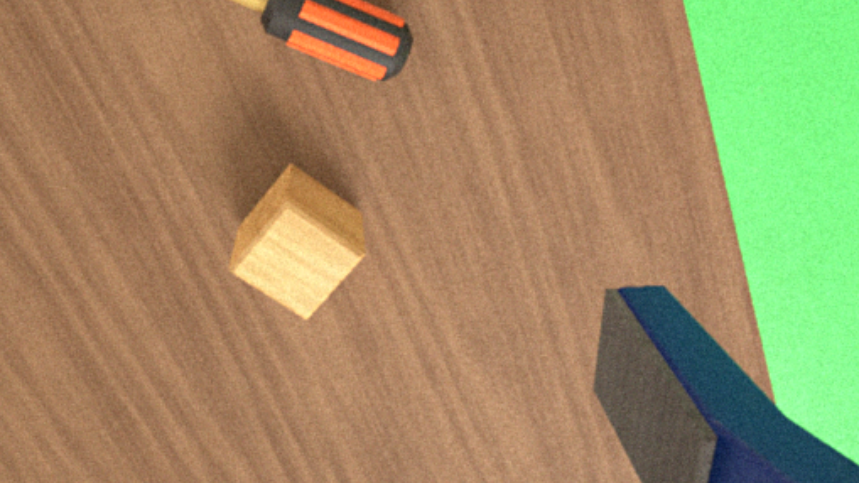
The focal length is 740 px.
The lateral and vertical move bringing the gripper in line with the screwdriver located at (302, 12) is 0.0 cm to the right and 2.1 cm up.
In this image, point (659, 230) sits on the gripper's right.
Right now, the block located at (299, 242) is 12.3 cm from the gripper tips.
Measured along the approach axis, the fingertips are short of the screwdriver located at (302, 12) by 12.4 cm.
